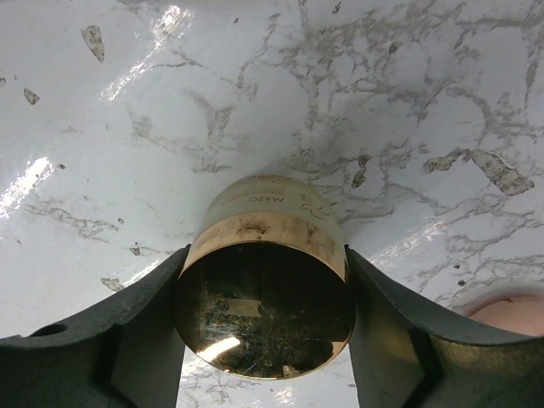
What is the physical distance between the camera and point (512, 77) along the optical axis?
11.9 centimetres

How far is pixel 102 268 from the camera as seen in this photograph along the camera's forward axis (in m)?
0.17

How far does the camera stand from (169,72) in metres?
0.13

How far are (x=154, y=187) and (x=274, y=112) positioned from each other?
56mm

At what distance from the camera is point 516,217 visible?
14.1 cm

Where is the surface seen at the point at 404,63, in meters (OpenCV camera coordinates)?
(0.043, -0.045, 0.120)

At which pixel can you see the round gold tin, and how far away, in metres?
(264, 301), 0.113 metres

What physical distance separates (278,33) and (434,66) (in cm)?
5.1

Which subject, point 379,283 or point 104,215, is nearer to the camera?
point 379,283

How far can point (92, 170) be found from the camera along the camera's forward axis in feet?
0.48

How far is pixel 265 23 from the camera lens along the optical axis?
11.8 centimetres

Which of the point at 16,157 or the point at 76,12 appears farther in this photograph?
the point at 16,157

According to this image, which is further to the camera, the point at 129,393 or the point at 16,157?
the point at 16,157

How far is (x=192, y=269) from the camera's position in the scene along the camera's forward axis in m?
0.11

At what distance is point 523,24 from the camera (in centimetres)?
11.3

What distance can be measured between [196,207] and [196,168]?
17 millimetres

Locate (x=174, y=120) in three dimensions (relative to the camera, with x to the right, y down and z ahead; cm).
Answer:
(-3.5, -3.0, 13.5)

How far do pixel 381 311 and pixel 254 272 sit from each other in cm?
3.7
